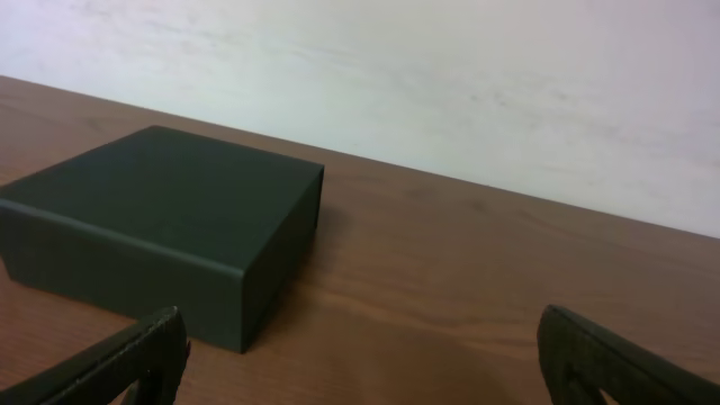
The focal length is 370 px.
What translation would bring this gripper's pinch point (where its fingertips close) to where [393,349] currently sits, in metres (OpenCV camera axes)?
(0.030, 0.087, 0.203)

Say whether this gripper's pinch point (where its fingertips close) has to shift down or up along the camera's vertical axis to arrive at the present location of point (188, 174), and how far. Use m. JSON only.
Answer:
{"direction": "up", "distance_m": 0.058}

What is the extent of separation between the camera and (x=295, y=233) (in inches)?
13.12

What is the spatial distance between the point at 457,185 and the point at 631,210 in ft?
0.971

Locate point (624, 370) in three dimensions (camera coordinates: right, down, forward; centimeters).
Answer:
(4.8, 3.1, 6.5)

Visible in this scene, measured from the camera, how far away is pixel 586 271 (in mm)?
442

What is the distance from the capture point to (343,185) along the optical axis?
52.8cm

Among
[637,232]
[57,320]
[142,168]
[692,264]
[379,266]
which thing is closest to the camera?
[57,320]

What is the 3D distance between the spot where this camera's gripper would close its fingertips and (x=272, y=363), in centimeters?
20.4

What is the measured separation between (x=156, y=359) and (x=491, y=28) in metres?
0.579

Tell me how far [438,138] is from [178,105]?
0.481m

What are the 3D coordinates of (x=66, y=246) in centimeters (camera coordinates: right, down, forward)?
(-20.7, 3.3, 25.8)

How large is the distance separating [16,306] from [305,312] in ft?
0.715

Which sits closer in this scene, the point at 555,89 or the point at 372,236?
the point at 372,236

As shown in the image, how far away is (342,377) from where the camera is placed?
0.269 metres

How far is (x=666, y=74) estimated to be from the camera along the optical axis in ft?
1.661

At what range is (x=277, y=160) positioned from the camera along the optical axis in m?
0.373

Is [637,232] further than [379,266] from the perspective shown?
Yes

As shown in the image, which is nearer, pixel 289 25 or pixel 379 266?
pixel 379 266

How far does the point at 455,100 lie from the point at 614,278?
1.080 feet

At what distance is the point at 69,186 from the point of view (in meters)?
0.280

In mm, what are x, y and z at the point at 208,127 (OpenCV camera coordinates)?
(-260, -128, 639)

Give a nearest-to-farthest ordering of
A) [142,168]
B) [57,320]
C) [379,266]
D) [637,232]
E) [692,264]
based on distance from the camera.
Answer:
1. [57,320]
2. [142,168]
3. [379,266]
4. [692,264]
5. [637,232]

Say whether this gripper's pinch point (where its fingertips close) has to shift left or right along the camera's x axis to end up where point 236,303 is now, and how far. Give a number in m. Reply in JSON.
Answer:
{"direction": "left", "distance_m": 0.081}

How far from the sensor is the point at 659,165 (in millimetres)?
561

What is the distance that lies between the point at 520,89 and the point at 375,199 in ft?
0.930

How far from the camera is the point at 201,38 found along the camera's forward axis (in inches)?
24.32
